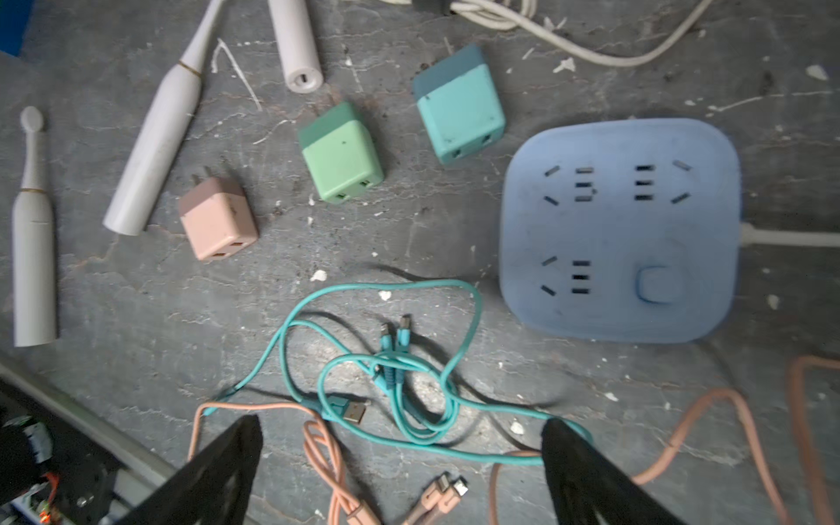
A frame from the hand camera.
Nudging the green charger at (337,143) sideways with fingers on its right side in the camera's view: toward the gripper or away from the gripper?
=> away from the gripper
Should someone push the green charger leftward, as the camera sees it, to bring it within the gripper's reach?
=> no
